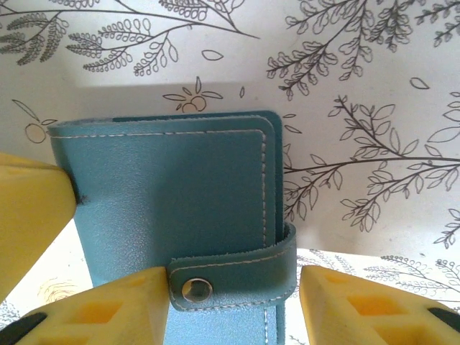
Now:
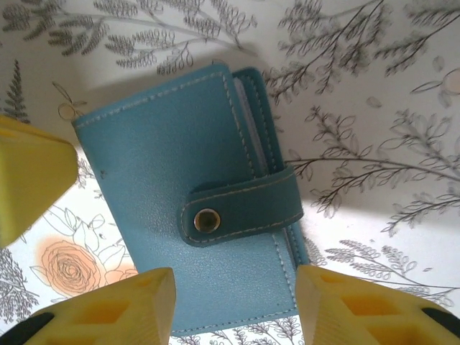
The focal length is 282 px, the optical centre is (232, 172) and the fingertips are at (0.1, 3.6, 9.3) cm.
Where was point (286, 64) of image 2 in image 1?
[298, 45]
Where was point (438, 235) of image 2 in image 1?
out of view
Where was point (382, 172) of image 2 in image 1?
[433, 172]
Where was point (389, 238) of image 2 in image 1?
[445, 251]
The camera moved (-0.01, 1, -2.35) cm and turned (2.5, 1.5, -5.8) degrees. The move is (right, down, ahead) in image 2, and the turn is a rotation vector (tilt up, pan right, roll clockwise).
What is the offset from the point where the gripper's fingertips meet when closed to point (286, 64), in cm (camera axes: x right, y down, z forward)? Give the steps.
Same point in image 1: (298, 45)
Lens distortion: small
Corrected for the turn = (298, 45) rotated by (-2.5, -1.5, 5.8) degrees = (301, 67)
Parallax in x = 301 − 286 = 15 px
Pixels from centre = 301 − 232 = 69 px
Depth = (focal length × move right − pixels from centre × move ahead) ÷ parallax = (282 × (-0.01) − 69 × (-2.35)) ÷ 15 = (-2.82 − (-162.15)) ÷ 15 = 159.33 ÷ 15 = 10.6 cm
Right of the camera = (x − centre x) × depth ÷ focal length = (286 − 232) × 10.6 ÷ 282 = 2.0 cm
Down from the camera = (y − centre y) × depth ÷ focal length = (64 − 172) × 10.6 ÷ 282 = -4.1 cm
From the fingertips = (right, down, depth) − fingertips = (2.0, -4.1, 10.6) − (0.1, 3.6, 9.3) = (1.9, -7.7, 1.3) cm
Would the fingertips close on that exact spot? no
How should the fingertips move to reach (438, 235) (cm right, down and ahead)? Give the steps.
Same point in image 1: out of view, so can't triangulate
Depth ≈ 11.7 cm
Right of the camera ≈ 8.7 cm
Down from the camera ≈ 2.7 cm
From the fingertips = (right, down, depth) − fingertips = (8.7, 2.7, 11.7) − (0.1, 3.6, 9.3) = (8.6, -0.9, 2.4) cm
Would the fingertips close on that exact spot? no
